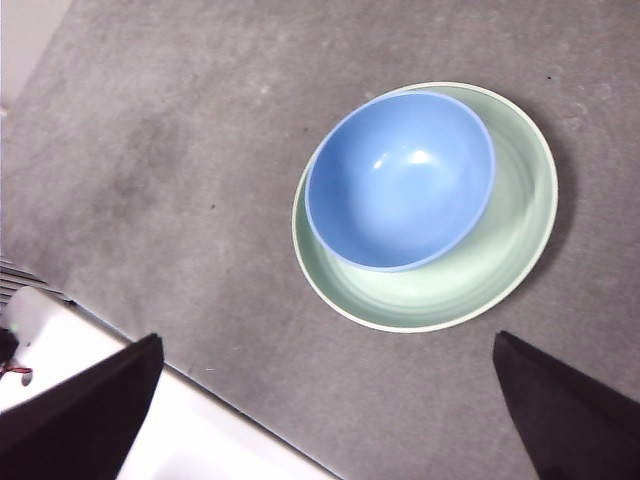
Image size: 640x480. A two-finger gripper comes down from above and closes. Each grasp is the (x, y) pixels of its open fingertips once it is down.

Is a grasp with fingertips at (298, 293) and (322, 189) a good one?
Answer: No

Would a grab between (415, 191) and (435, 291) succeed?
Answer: Yes

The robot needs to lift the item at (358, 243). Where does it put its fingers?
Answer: [[318, 249], [396, 194]]

